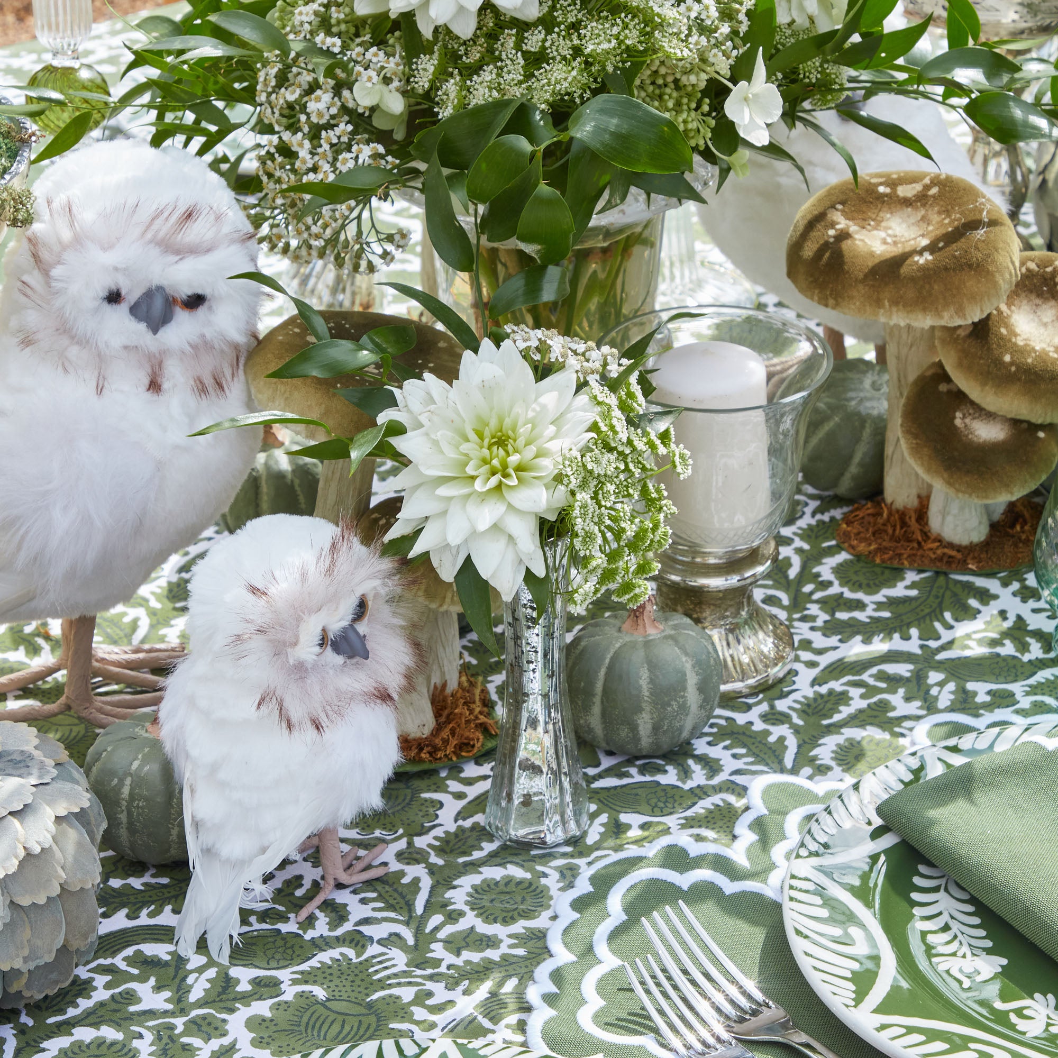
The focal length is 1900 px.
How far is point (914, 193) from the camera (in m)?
1.246
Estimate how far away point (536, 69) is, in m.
1.007
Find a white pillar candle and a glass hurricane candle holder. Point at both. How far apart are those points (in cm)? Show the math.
White pillar candle: pixel (716, 441), depth ≈ 113.2 cm
Glass hurricane candle holder: pixel (730, 467), depth ≈ 114.0 cm
Gap across the image ≈ 1.8 cm
Depth gap = 114.0 − 113.2 = 0.8 cm
Straight-line distance = √(gap across the image² + depth gap²) = √(1.8² + 0.8²) = 2.0 cm
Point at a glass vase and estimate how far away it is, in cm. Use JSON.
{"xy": [537, 726], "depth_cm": 107.0}
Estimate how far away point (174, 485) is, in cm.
111.4
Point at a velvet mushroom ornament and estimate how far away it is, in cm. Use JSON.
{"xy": [903, 273], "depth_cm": 118.6}
